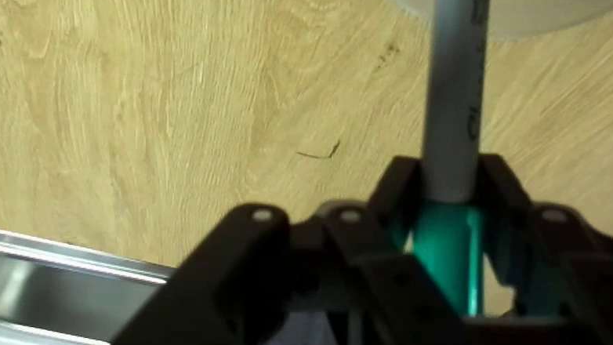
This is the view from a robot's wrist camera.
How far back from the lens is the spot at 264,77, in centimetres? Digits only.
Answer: 39.5
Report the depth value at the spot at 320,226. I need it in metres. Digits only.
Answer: 0.121
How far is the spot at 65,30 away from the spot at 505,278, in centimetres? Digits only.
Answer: 32.7
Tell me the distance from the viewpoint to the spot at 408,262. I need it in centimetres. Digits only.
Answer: 10.3
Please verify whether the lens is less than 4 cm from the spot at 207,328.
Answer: No.
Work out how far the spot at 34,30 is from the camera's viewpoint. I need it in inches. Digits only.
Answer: 14.7
